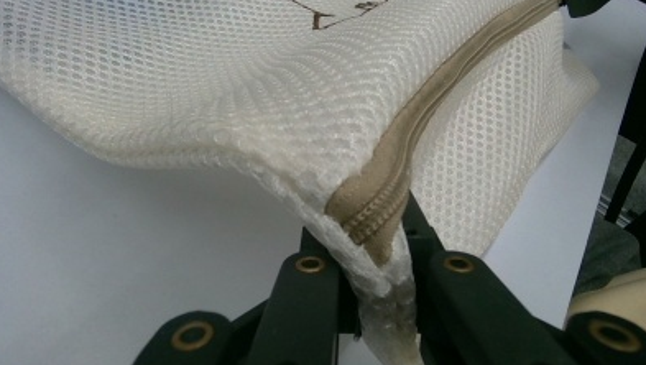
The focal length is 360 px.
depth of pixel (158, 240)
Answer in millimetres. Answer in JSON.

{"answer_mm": 134}

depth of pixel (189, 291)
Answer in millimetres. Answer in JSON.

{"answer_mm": 126}

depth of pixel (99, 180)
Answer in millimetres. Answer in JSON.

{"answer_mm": 144}

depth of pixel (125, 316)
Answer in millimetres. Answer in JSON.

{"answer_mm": 118}

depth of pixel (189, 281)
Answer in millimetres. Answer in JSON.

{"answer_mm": 128}

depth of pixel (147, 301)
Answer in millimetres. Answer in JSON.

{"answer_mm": 122}

